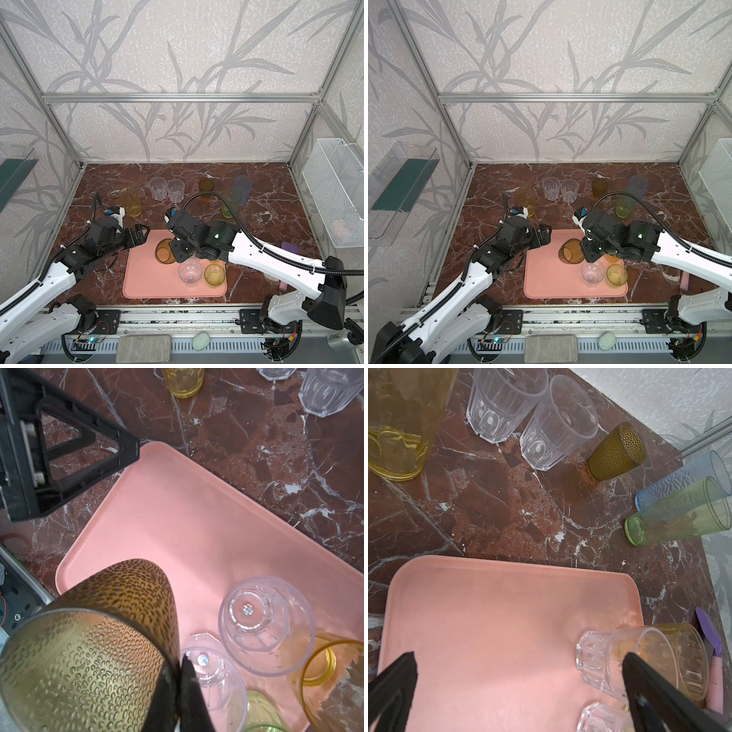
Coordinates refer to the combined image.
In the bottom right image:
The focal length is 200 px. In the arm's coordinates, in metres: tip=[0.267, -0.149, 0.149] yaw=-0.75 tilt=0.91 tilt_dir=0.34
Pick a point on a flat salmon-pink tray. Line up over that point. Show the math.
Flat salmon-pink tray: pixel (498, 620)
Going straight down, the gripper lands at: (449, 641)
Offset right in the picture ≈ 0.054 m
Offset up in the picture ≈ 0.019 m
Picture right, in the arm's axes = (cos(yaw), sin(yaw)) = (cos(-0.75), sin(-0.75)) = (0.732, -0.682)
Picture up, in the arm's axes = (-sin(yaw), cos(yaw)) = (0.682, 0.732)
Move = offset right × picture right + offset up × picture up = 0.054 × (0.732, -0.682) + 0.019 × (0.682, 0.732) = (0.052, -0.023) m
Goal = tip + move = (0.267, -0.149) + (0.052, -0.023) = (0.319, -0.172) m
Distance to move = √(0.052² + (-0.023)²) = 0.057 m
Lined up to begin with (within 0.02 m)? 0.057 ≥ 0.02, so no
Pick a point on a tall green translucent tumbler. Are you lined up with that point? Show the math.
Tall green translucent tumbler: pixel (678, 516)
Going straight down, the gripper lands at: (449, 641)
Offset right in the picture ≈ 0.326 m
Offset up in the picture ≈ 0.168 m
Picture right, in the arm's axes = (cos(yaw), sin(yaw)) = (cos(-0.75), sin(-0.75)) = (0.732, -0.682)
Picture up, in the arm's axes = (-sin(yaw), cos(yaw)) = (0.682, 0.732)
Move = offset right × picture right + offset up × picture up = 0.326 × (0.732, -0.682) + 0.168 × (0.682, 0.732) = (0.353, -0.099) m
Goal = tip + move = (0.267, -0.149) + (0.353, -0.099) = (0.620, -0.248) m
Distance to move = √(0.353² + (-0.099)²) = 0.367 m
Lined up (within 0.02 m)? 0.367 ≥ 0.02, so no
